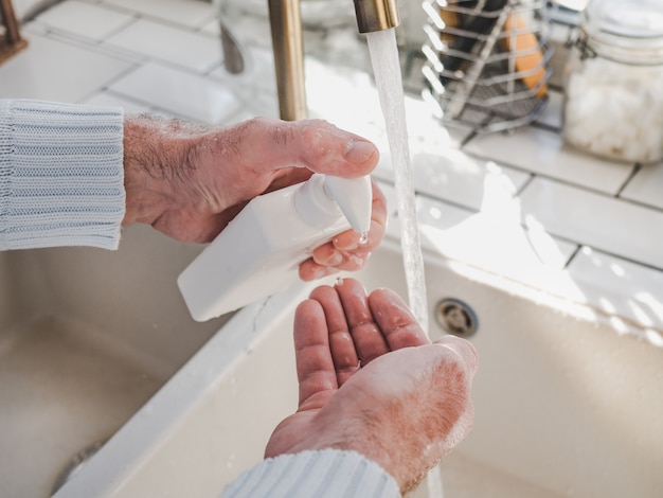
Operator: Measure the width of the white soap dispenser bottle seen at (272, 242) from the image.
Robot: around 0.053m
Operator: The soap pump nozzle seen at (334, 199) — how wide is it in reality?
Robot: around 0.027m
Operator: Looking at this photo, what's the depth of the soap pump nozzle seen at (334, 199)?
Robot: around 0.845m
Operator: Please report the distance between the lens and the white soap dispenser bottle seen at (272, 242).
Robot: around 0.862m
